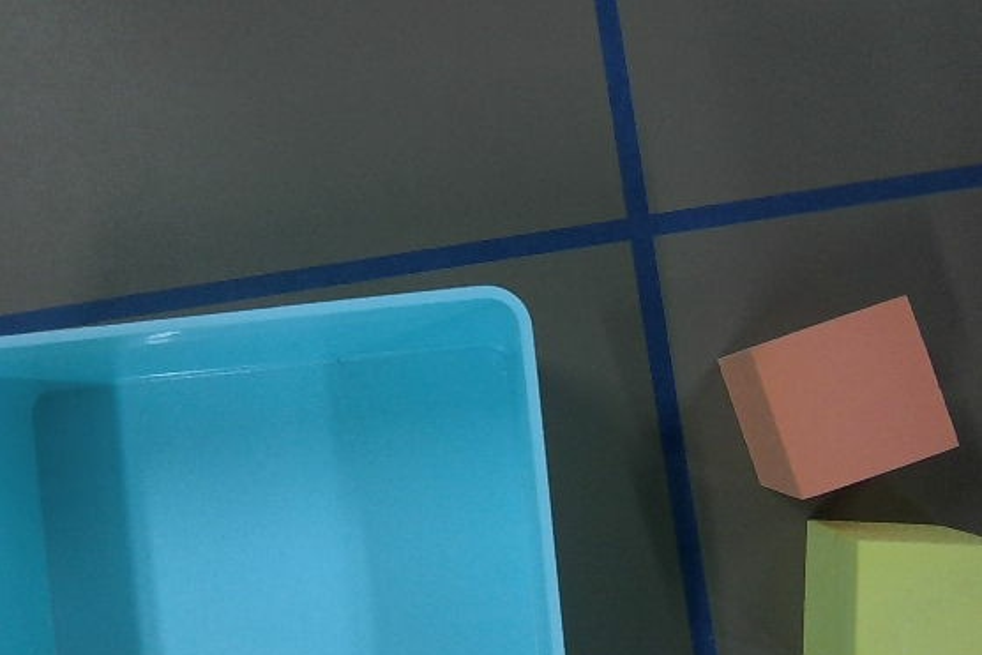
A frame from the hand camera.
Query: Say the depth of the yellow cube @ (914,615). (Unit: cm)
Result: approx. 31.2 centimetres
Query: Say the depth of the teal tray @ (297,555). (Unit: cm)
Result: approx. 37.4 centimetres
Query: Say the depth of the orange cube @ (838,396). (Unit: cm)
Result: approx. 31.4 centimetres
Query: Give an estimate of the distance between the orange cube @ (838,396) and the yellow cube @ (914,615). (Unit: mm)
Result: approx. 88 millimetres
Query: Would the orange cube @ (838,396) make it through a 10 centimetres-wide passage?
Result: yes
